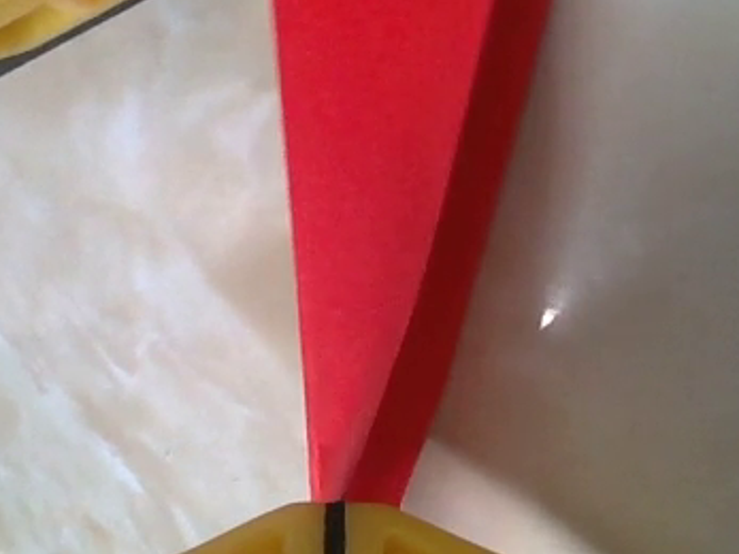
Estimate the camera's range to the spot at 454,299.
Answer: 0.098 m
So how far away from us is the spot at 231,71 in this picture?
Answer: 0.114 m
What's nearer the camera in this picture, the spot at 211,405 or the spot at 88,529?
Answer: The spot at 211,405
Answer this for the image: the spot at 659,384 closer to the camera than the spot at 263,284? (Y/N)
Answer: Y
